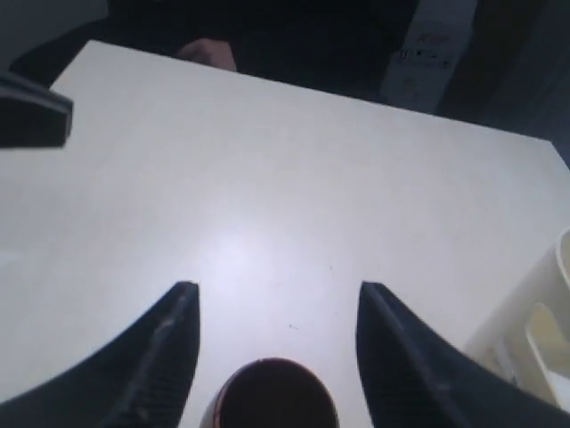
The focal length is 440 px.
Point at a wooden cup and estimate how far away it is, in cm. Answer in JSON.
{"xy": [275, 398], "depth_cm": 26.9}
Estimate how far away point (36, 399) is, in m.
0.064
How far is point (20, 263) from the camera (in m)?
0.345
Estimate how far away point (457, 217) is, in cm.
50.8
